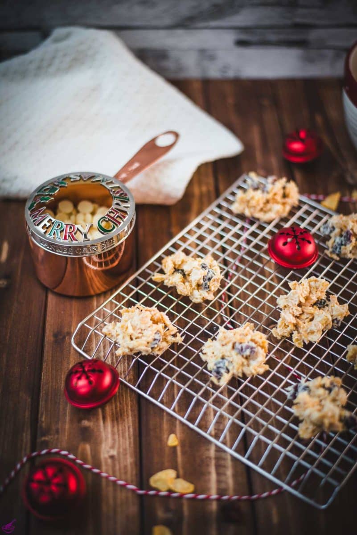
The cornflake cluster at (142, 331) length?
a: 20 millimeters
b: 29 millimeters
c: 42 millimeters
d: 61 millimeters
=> d: 61 millimeters
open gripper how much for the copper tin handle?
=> 19 millimeters
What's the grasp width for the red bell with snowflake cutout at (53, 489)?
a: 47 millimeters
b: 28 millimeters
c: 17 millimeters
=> a: 47 millimeters
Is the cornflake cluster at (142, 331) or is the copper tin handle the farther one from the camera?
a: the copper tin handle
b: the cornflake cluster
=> a: the copper tin handle
